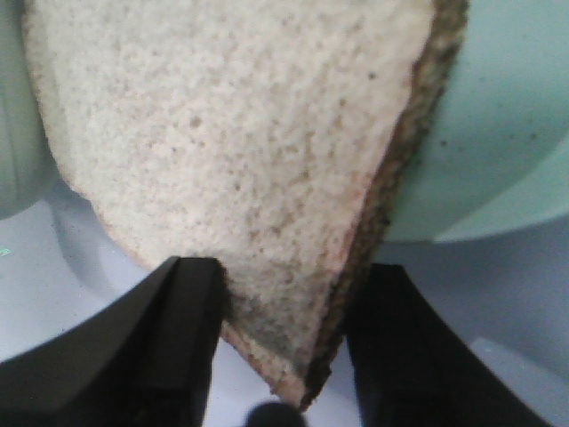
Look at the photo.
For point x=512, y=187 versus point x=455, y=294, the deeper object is point x=455, y=294.
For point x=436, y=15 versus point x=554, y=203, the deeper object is point x=554, y=203.
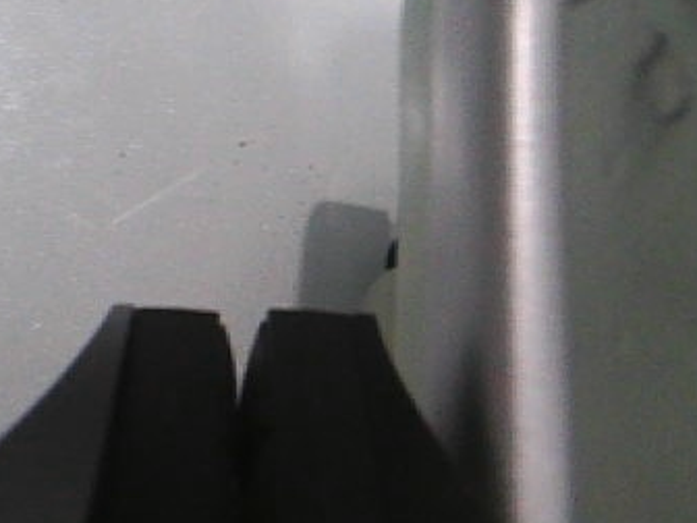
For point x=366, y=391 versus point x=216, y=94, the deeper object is point x=216, y=94.
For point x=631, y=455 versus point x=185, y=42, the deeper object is point x=185, y=42.
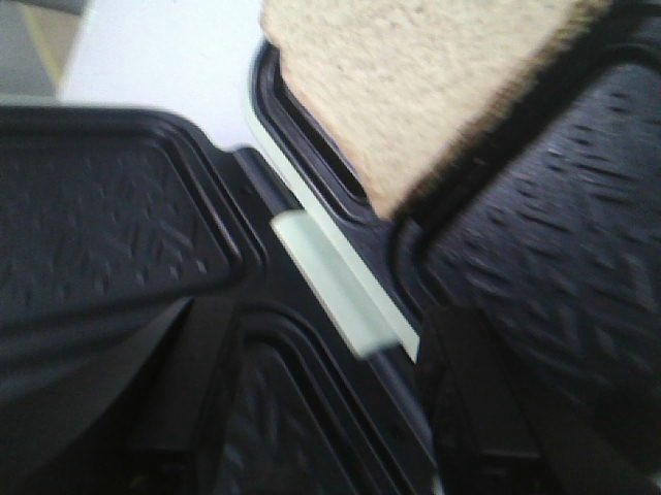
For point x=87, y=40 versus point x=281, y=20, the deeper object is point x=87, y=40.
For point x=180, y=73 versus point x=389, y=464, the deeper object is point x=180, y=73.
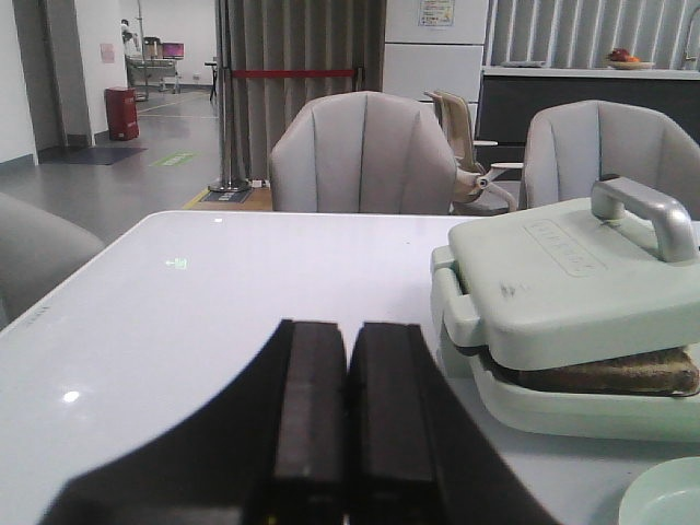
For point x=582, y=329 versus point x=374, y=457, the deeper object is point x=582, y=329.
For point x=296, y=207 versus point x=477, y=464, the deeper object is point x=296, y=207.
